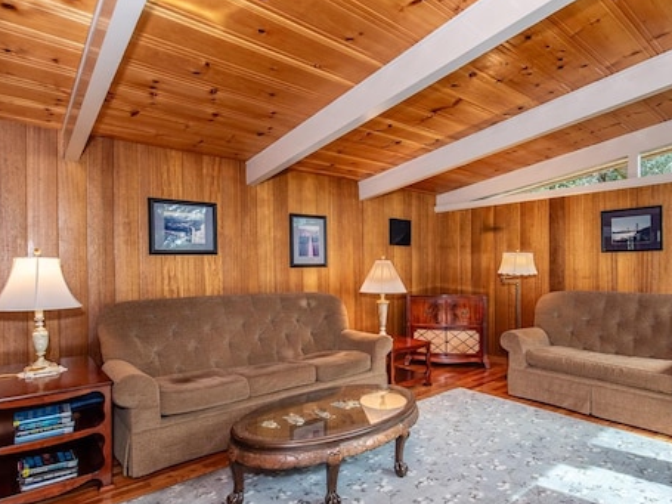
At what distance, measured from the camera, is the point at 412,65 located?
2364mm

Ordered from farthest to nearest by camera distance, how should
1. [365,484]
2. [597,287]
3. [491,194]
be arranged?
[491,194]
[597,287]
[365,484]

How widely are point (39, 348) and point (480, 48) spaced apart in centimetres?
298

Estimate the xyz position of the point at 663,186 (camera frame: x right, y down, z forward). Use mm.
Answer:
(3133, -619, 3863)

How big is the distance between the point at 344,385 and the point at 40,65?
2777mm

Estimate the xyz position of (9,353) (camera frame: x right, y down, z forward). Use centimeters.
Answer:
(-219, 69, 305)

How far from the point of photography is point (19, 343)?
3081mm

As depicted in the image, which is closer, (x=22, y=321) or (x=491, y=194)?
(x=22, y=321)

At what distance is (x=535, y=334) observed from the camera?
3989 mm

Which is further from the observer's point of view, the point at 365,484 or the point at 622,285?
the point at 622,285

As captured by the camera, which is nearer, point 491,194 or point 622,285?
point 622,285

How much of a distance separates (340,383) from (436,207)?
3330mm

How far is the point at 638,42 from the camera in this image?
2.37 m

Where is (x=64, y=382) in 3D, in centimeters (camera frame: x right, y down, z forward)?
(-150, 73, 249)

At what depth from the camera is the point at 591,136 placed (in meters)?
3.87

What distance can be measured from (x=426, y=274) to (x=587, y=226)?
2103mm

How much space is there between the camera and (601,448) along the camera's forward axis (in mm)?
2759

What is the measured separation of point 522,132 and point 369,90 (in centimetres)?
141

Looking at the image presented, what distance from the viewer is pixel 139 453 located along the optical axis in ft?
8.50

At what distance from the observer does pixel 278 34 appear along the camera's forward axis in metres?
2.20

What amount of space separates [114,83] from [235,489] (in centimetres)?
237

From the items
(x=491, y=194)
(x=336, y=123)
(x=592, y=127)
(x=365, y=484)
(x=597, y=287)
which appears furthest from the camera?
(x=491, y=194)

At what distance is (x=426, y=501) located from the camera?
2.20 m
